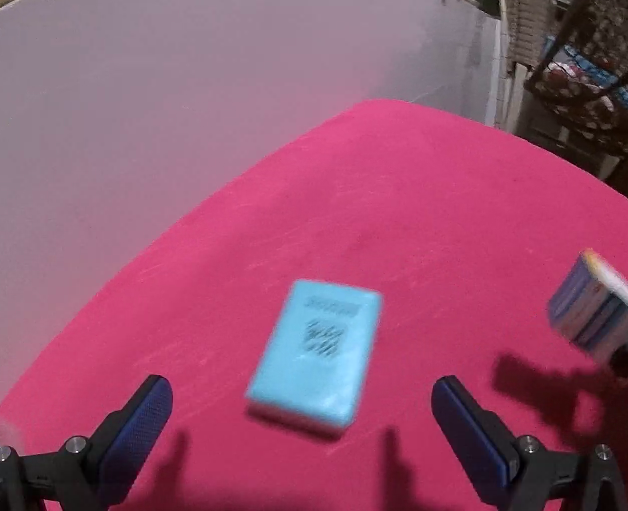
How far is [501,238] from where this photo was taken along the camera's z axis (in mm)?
220

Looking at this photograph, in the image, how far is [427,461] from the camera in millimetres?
119

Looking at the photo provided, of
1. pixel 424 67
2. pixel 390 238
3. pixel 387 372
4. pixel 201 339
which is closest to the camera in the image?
pixel 387 372

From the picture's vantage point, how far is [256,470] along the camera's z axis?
12.2 cm

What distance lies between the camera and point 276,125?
0.32 metres

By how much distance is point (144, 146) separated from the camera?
0.20 m

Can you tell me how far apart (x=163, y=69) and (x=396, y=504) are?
0.32 meters

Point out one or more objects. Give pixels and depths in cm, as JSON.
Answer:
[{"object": "blue packet", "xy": [315, 351], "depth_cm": 13.8}]

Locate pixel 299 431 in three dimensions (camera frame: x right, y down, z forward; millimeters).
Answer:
(-7, 88, 136)

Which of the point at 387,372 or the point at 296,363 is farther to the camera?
the point at 387,372

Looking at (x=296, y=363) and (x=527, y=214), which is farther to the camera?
(x=527, y=214)

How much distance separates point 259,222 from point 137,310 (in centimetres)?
11.9

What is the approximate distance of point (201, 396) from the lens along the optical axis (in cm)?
15.1

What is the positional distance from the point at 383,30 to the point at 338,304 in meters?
0.48

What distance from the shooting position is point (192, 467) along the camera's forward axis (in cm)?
12.2

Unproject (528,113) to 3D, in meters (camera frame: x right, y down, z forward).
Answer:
(1.326, -0.918, 1.417)

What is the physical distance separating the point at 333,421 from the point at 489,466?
7.1 centimetres

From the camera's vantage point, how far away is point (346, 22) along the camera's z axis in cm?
32.7
